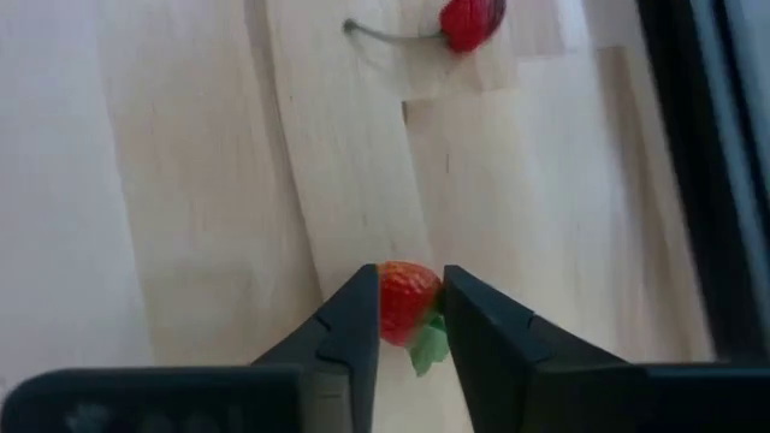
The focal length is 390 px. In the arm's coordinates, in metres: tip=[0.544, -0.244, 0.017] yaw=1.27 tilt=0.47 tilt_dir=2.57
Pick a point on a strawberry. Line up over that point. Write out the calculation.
Strawberry: at (407, 298)
Where the gripper would land: (421, 280)
Error right in the picture ≈ -0.004 m
Error up in the picture ≈ -0.004 m
Picture right, in the arm's axes = (cos(yaw), sin(yaw)) = (cos(1.27), sin(1.27)) = (0.296, 0.955)
Picture up, in the arm's axes = (-sin(yaw), cos(yaw)) = (-0.955, 0.296)
Move = error right × picture right + error up × picture up = -0.004 × (0.296, 0.955) + (-0.004) × (-0.955, 0.296) = (0.003, -0.005) m
Target = tip + move = (0.544, -0.244) + (0.003, -0.005) = (0.547, -0.249) m
Length of the move = √(0.003² + (-0.005)²) = 0.006 m
Lined up to begin with (within 0.02 m)? 0.006 < 0.02, so yes
